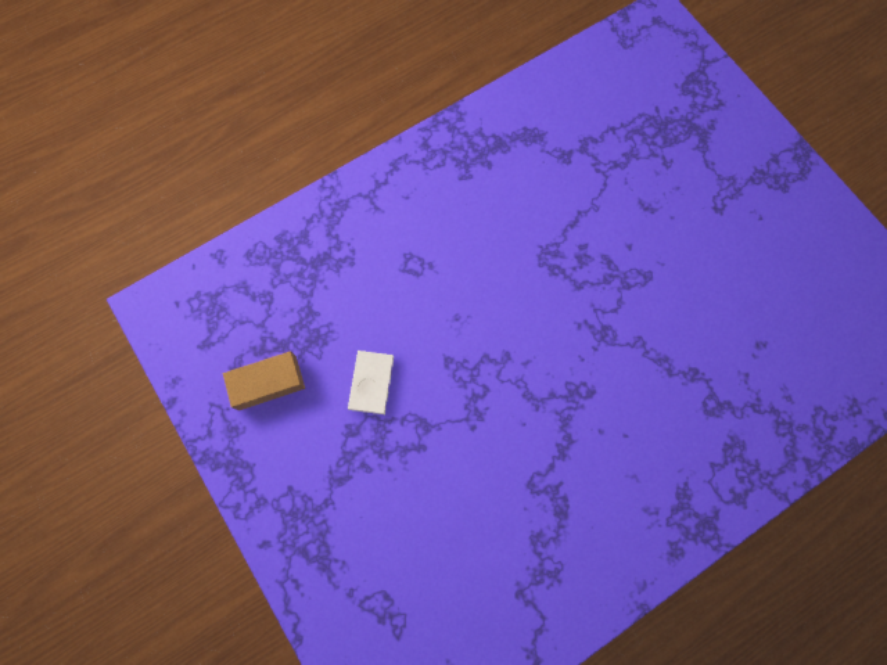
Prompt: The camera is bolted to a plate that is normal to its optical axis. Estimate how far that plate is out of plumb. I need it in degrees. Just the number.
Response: 75

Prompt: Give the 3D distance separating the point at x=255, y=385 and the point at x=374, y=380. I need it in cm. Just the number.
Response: 14.3

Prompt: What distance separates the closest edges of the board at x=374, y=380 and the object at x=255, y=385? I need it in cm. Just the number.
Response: 5.9

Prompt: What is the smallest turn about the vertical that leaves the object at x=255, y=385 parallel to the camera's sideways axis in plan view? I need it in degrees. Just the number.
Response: 19

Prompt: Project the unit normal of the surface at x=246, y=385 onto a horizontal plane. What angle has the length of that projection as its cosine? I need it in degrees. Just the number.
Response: 90

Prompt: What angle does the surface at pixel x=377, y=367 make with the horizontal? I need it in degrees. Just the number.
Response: 0

